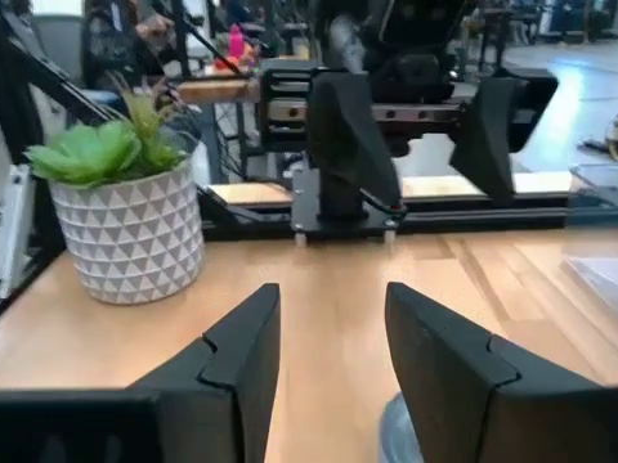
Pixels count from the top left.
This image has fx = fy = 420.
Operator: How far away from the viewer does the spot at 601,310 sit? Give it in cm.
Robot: 38.7 cm
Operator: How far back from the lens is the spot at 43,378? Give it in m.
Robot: 0.327 m
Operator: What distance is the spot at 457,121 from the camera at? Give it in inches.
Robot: 10.4 in
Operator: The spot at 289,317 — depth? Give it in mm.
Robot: 390 mm
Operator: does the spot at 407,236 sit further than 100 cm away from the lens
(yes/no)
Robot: no
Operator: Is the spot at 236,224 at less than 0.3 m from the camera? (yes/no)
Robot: no
